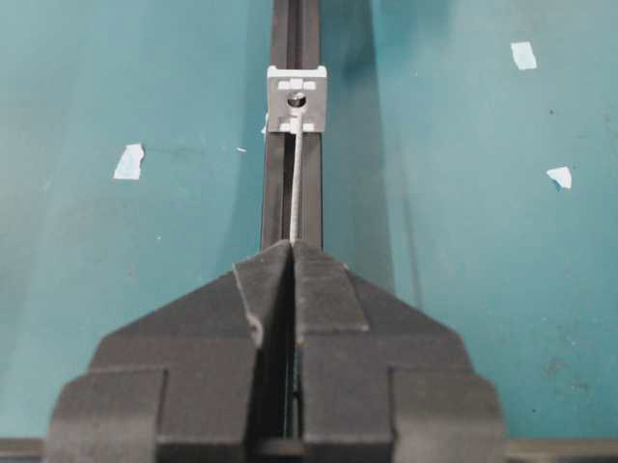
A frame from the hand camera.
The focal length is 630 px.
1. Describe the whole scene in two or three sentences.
Dark gripper fingers reach in from the bottom of the view over a worn teal surface. A dark slotted rail runs up the middle, with a small silver metal piece on it and a thin pale rod in front of that piece. A few pale scraps or chipped patches show on the surface to either side.
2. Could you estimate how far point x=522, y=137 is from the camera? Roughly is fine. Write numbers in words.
twenty-seven centimetres
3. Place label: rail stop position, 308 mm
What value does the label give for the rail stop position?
The label gives the rail stop position as 308 mm.
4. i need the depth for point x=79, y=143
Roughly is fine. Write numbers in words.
twenty-six centimetres
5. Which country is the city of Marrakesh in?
Marrakesh is in Morocco.
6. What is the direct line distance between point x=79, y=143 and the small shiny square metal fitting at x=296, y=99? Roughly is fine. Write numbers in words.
eleven centimetres
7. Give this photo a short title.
Gripper over a slotted rail
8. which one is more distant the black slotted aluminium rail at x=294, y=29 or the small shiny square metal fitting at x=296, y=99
the black slotted aluminium rail
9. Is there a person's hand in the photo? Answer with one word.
No
